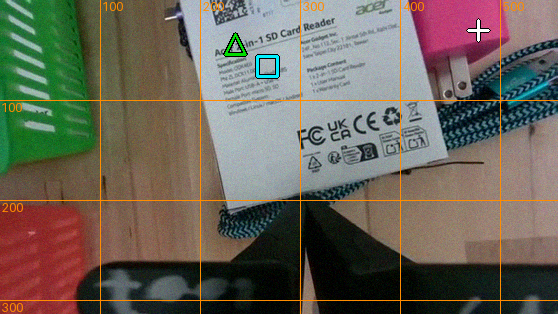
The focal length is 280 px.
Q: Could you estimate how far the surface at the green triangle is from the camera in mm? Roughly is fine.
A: 101 mm
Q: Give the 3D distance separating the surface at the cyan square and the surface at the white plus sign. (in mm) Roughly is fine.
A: 76 mm
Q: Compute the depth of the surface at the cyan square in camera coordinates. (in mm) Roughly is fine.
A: 100 mm
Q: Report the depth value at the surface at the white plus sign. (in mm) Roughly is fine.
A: 99 mm
